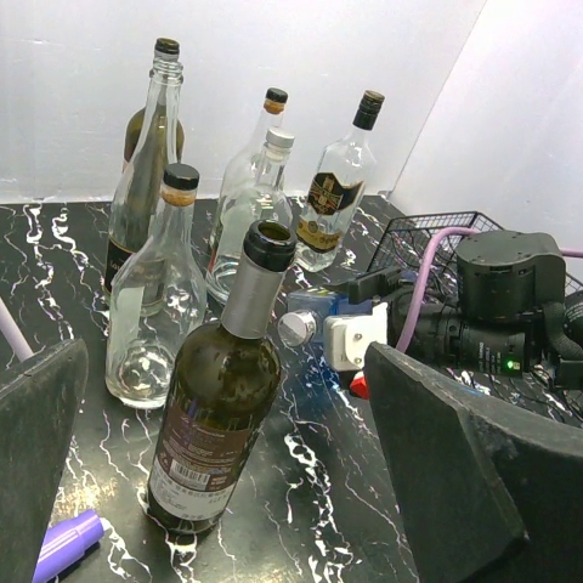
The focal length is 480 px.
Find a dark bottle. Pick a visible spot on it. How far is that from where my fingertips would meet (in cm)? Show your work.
Where the fingertips would meet: pixel (225, 353), depth ~ 14.9 cm
Dark bottle: pixel (225, 377), depth ~ 30.1 cm
Forward = object depth - fingertip depth = 30.1 - 14.9 = 15.2 cm
Right of the fingertips ~ -0.2 cm
Down from the fingertips ~ 3.3 cm
Straight-line distance = sqrt(forward**2 + right**2 + down**2) = sqrt(15.2**2 + (-0.2)**2 + 3.3**2) = 15.6 cm
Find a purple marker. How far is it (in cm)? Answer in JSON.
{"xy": [68, 539], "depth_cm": 36.2}
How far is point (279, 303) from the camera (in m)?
0.695
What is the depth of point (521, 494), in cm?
7.2
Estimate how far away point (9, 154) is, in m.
0.701
